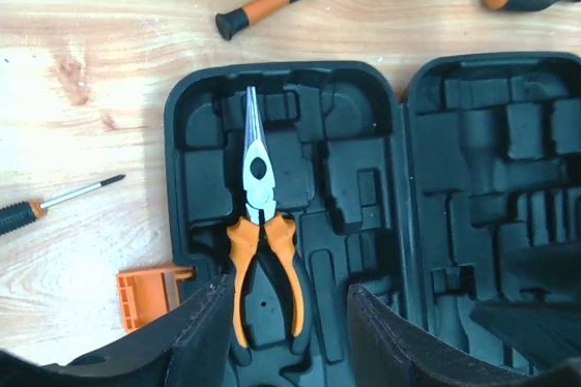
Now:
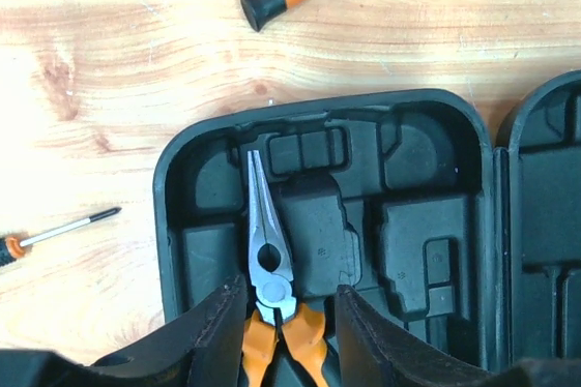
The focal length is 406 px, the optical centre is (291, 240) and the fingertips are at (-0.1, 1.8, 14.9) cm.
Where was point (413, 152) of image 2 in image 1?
[344, 113]
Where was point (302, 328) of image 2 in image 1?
[280, 224]
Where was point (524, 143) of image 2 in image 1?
[416, 109]
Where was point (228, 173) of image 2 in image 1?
[212, 119]
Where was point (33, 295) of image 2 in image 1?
[47, 253]
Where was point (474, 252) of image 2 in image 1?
[391, 177]
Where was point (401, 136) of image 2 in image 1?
[335, 101]
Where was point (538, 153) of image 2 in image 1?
[425, 115]
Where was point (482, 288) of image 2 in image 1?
[397, 203]
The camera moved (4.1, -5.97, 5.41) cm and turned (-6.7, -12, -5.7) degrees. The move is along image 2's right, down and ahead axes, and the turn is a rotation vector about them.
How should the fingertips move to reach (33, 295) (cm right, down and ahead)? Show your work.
Match in image 1: (47, 253)
Lens distortion: small
Without the rotation = (47, 253) rotated by (6.7, 12, 5.7) degrees = (152, 188)
Disparity in x = 152 - 33 = 119 px
Pixels from centre = 152 - 291 = -139 px
Depth = (focal length * move right - pixels from centre * move ahead) / disparity = (406 * 4.1 - (-139) * 5.41) / 119 = (1664.6 - (-751.99)) / 119 = 2416.59 / 119 = 20.3 cm
Right of the camera ≈ -13.1 cm
Down from the camera ≈ 2.8 cm
From the fingertips = (right, down, depth) - fingertips = (-13.1, 2.8, 20.3) - (-0.1, 1.8, 14.9) = (-13.0, 1.0, 5.4) cm
Between the fingers? no
